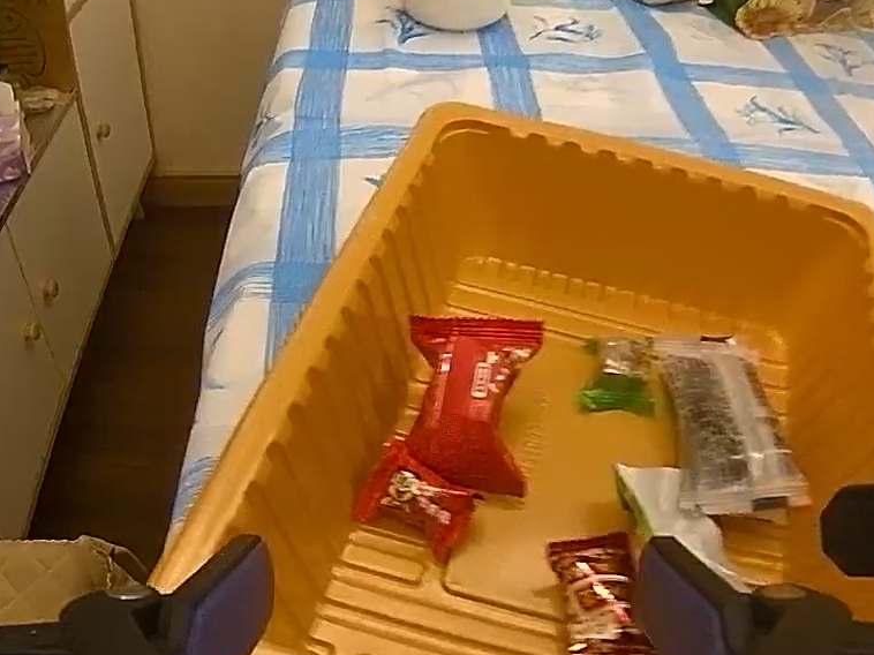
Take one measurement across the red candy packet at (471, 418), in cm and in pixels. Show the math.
True size ≈ 6.3 cm
Edges: (467, 486), (477, 318)
Size in pixels = √((477 - 467)² + (486 - 318)²) = 168 px
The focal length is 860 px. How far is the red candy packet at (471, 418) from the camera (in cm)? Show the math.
Distance from the camera = focal length × true size / size in pixels = 860 × 6.3 / 168 = 32.2 cm
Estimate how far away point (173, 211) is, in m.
1.533
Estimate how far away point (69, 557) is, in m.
0.616
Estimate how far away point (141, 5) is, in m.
1.313
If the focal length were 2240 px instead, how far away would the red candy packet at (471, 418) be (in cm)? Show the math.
Distance from the camera = focal length × true size / size in pixels = 2240 × 6.3 / 168 = 84.0 cm
